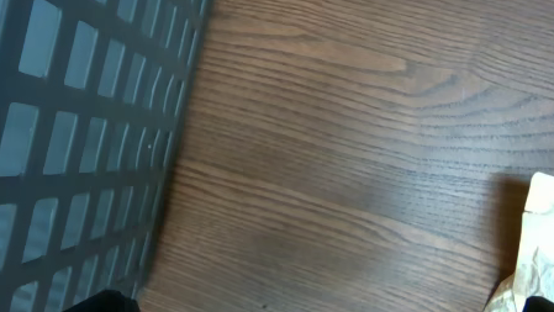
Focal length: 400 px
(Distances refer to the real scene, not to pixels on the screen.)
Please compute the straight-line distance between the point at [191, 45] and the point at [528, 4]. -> About 255 mm.
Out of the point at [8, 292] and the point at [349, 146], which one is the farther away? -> The point at [349, 146].
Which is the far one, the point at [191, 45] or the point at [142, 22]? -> The point at [191, 45].
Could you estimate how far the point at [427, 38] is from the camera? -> About 301 mm.
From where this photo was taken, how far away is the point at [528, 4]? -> About 288 mm.
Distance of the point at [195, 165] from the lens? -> About 333 mm.
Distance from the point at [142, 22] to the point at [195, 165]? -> About 136 mm.
